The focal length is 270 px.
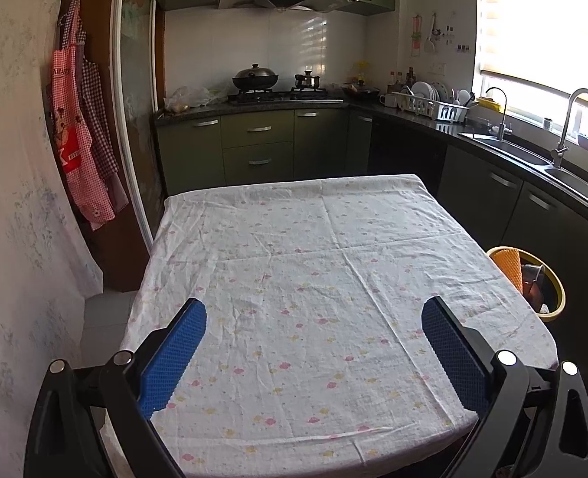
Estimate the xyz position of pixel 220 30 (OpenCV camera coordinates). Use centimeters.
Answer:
(-58.1, -153.1, 147.9)

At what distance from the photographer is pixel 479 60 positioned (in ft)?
3.474

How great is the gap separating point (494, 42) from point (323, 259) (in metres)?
1.737

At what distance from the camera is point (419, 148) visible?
1.134m

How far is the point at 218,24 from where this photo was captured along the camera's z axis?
57.12 inches

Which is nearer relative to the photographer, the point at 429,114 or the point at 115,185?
the point at 115,185

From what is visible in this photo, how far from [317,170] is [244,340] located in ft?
5.389

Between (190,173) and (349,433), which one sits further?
(190,173)

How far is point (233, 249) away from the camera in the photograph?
42.9 cm

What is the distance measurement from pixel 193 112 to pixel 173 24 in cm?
86.2

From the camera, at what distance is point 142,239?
108.5 cm

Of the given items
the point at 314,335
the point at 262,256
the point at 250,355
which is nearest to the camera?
the point at 250,355

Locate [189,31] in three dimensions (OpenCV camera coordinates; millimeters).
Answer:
(-806, -1505, 1413)

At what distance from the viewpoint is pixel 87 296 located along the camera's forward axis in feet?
2.957

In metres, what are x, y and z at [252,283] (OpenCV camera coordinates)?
(-0.058, 0.063, 0.366)

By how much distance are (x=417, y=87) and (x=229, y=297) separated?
174.7cm

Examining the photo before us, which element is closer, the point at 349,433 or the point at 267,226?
the point at 349,433

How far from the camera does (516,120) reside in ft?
3.151

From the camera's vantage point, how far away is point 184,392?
23.0cm

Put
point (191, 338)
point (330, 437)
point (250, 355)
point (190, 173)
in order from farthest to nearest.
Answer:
point (190, 173)
point (250, 355)
point (330, 437)
point (191, 338)

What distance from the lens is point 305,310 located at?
32.8cm

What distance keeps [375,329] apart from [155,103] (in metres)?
1.765

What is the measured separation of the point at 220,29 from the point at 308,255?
198.4cm
